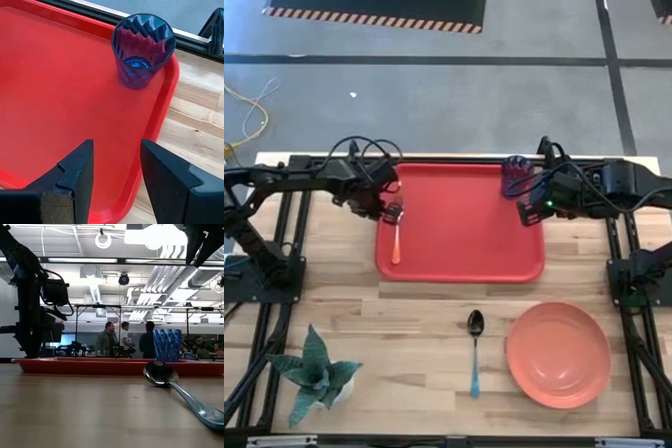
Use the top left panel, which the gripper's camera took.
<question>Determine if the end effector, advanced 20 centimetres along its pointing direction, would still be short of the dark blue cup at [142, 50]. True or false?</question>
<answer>True.</answer>
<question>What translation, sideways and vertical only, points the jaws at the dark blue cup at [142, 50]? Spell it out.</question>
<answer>Six centimetres right; three centimetres up.</answer>
